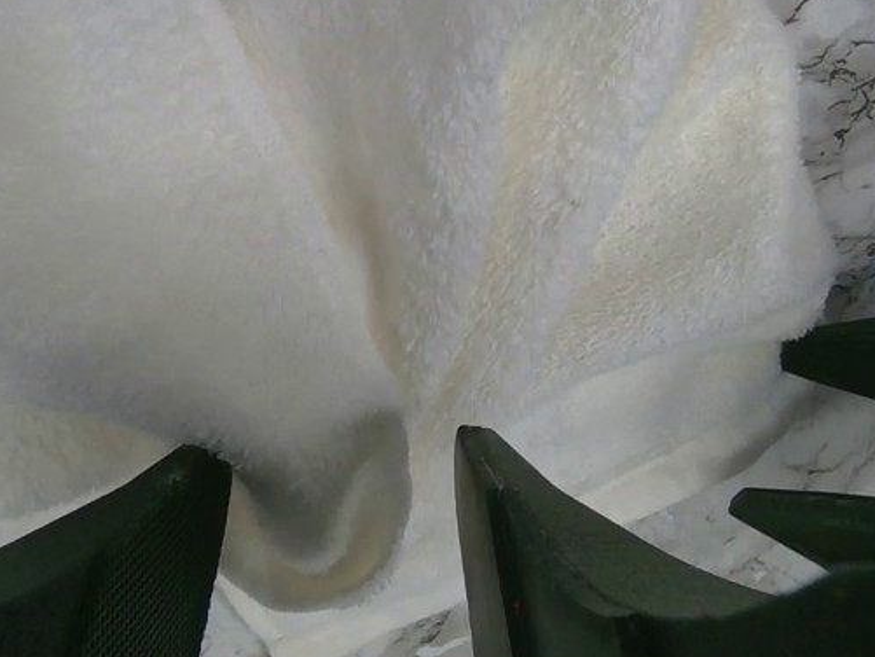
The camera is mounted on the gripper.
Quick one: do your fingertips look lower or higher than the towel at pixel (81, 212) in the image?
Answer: lower
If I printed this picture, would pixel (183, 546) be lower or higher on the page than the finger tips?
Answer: lower
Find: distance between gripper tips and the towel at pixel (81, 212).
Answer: 0.065 m
